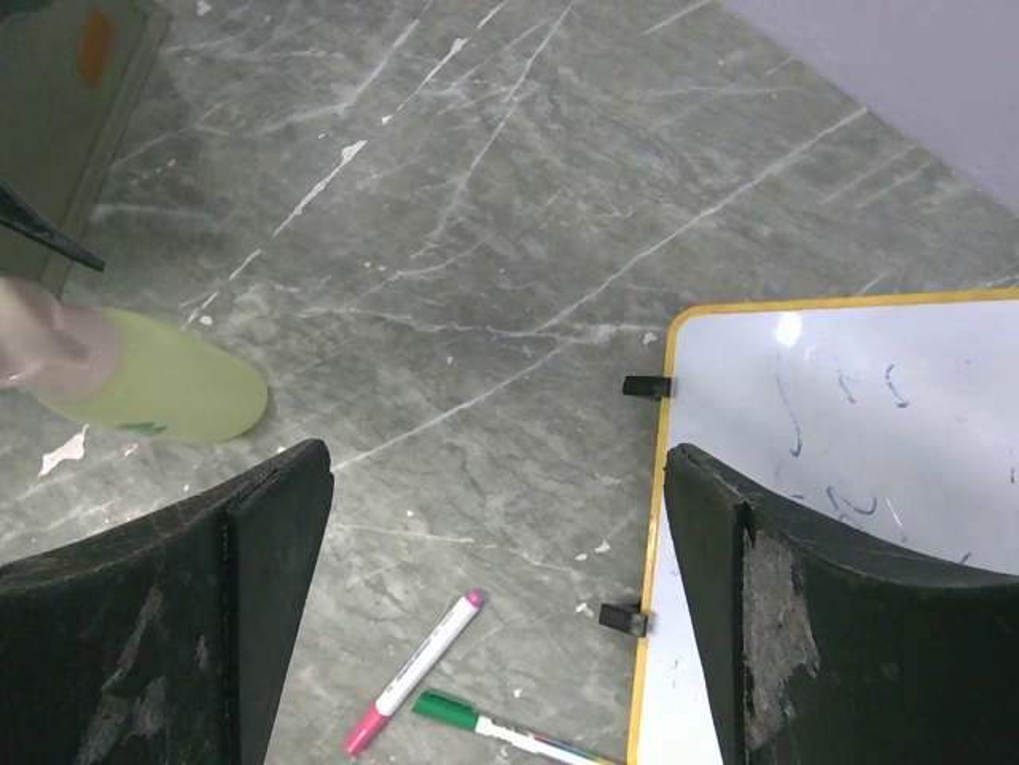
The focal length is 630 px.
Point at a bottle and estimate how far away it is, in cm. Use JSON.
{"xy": [112, 367], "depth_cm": 28.6}
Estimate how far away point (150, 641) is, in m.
0.074
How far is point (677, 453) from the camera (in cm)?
14.5
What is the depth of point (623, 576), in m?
0.413
